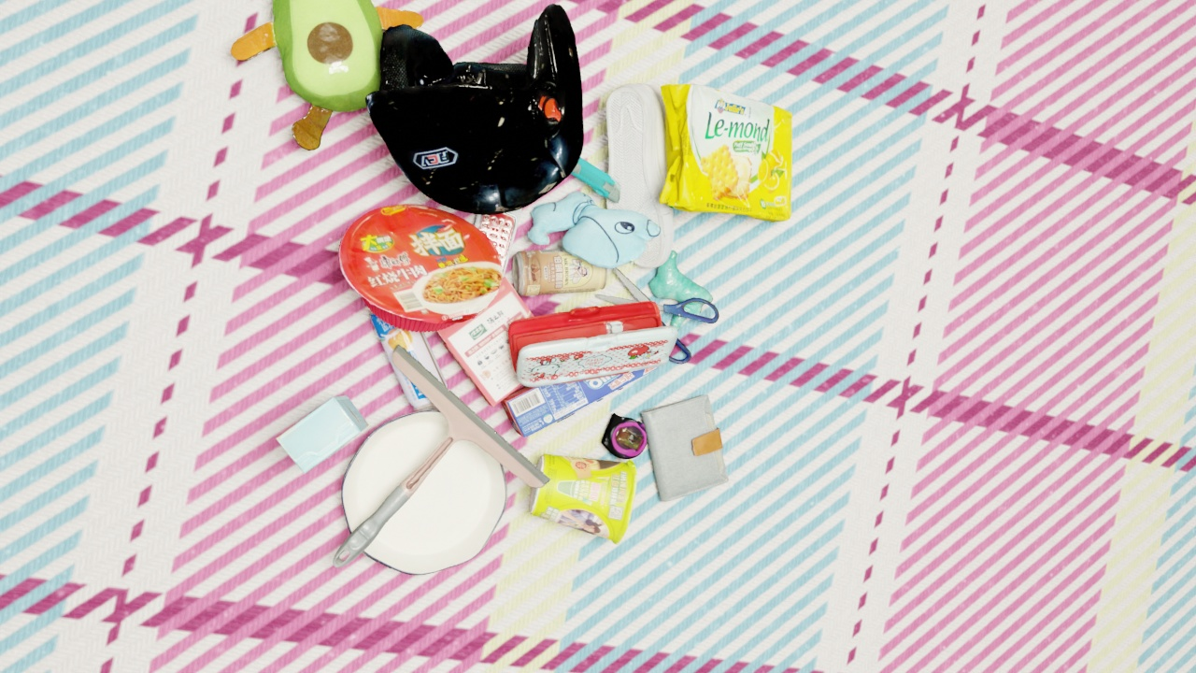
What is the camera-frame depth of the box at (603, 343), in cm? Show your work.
Opposite edges: (511, 361), (677, 333)
Actual span across the view ≈ 20.8 cm
Apparent span = √((677 - 511)² + (361 - 333)²) = 168 px
Focal length ≈ 860 px
Distance from the camera = focal length · actual span / apparent span = 860 · 20.8 / 168 = 106.5 cm
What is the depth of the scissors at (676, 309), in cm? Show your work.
Opposite edges: (600, 295), (691, 358)
Actual span across the view ≈ 15.1 cm
Apparent span = √((691 - 600)² + (358 - 295)²) = 111 px
Distance from the camera = focal length · actual span / apparent span = 860 · 15.1 / 111 = 117.0 cm
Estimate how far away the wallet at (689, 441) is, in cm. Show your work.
Opposite edges: (673, 402), (696, 492)
Actual span across the view ≈ 12.8 cm
Apparent span = √((696 - 673)² + (492 - 402)²) = 93 px
Distance from the camera = focal length · actual span / apparent span = 860 · 12.8 / 93 = 118.4 cm
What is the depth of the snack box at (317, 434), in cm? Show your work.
Opposite edges: (288, 456), (356, 408)
Actual span across the view ≈ 9.7 cm
Apparent span = √((356 - 288)² + (456 - 408)²) = 83 px
Distance from the camera = focal length · actual span / apparent span = 860 · 9.7 / 83 = 100.5 cm
